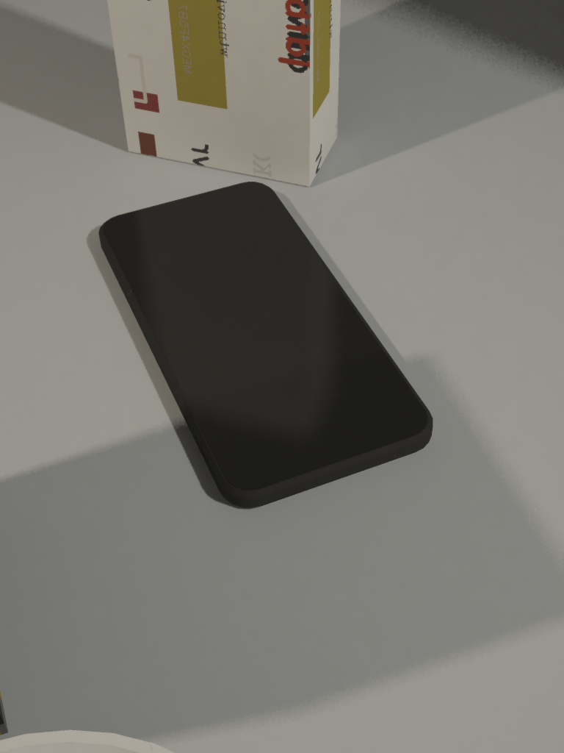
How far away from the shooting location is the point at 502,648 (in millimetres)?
301

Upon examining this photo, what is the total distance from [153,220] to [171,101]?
57 mm

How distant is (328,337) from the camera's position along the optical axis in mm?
378

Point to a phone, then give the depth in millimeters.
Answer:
(261, 345), 376 millimeters

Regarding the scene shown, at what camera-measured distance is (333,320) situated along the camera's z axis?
0.384m

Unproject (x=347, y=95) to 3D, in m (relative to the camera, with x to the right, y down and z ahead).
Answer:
(0.031, -0.133, 0.505)

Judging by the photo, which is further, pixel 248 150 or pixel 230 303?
pixel 248 150

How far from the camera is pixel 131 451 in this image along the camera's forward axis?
354 mm

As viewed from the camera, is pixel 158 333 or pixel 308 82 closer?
pixel 158 333

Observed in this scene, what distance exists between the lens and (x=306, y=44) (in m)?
0.407

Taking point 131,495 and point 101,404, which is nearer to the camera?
point 131,495

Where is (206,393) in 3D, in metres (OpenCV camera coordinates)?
(-0.025, 0.006, 0.360)

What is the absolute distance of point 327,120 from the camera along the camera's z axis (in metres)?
0.457

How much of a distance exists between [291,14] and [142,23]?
65mm

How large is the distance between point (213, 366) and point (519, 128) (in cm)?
20.6

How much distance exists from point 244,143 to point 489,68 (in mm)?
147

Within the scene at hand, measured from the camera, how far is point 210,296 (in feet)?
1.294

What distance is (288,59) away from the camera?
0.414 m
